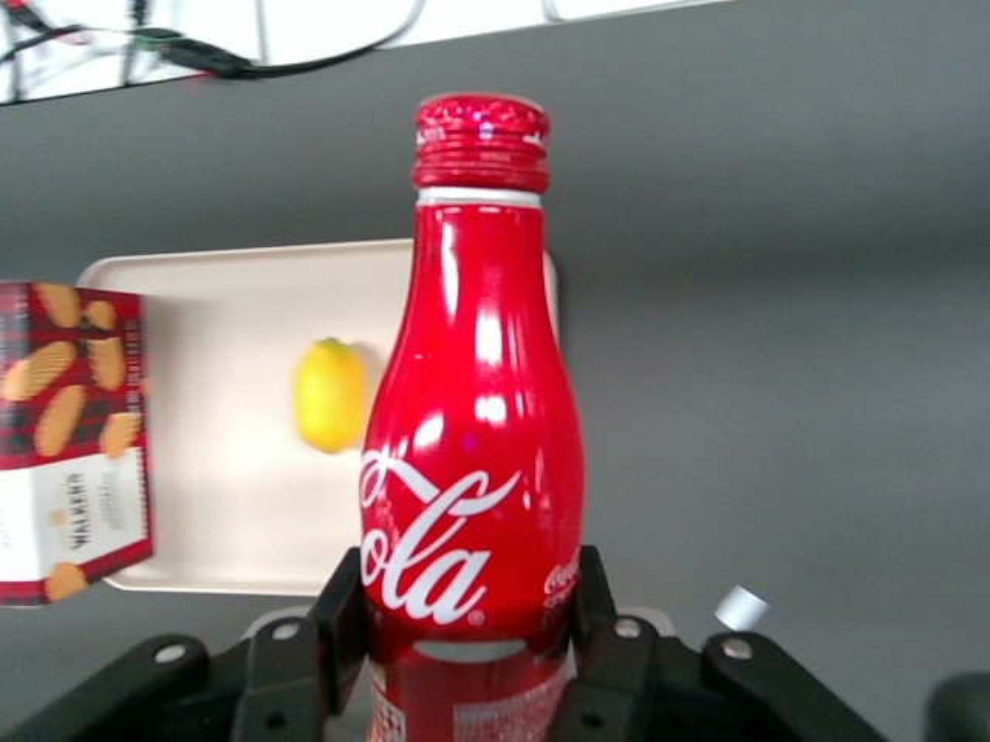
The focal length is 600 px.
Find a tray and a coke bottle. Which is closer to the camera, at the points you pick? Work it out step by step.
Tray: pixel (256, 509), depth ~ 46.6 cm
Coke bottle: pixel (472, 459), depth ~ 11.2 cm
Depths: 11.2 < 46.6
Answer: coke bottle
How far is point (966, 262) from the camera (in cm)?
40.0
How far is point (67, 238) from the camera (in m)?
0.487
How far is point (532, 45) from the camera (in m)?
0.437
